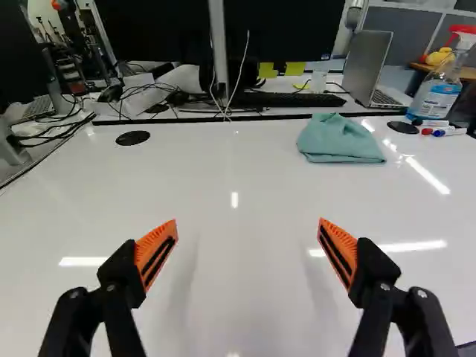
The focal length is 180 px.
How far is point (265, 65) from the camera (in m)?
0.659
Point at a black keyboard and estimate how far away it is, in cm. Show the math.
Pixel: (242, 100)
Edges: (232, 99), (344, 99)
Apparent span = 344 - 232 = 112 px
Physical span ≈ 43.1 cm
Depth = focal length × physical span / apparent span = 180 × 43.1 / 112 = 69.3 cm
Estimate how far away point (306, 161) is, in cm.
42.1
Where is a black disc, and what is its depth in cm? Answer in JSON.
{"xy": [131, 137], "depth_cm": 50.8}
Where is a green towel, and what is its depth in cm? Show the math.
Pixel: (331, 137)
Edges: (298, 137), (374, 139)
Apparent span = √((374 - 298)² + (139 - 137)²) = 76 px
Physical span ≈ 19.2 cm
Depth = focal length × physical span / apparent span = 180 × 19.2 / 76 = 45.5 cm
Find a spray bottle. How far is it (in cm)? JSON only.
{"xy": [439, 92], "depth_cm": 52.3}
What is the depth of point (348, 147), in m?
0.416
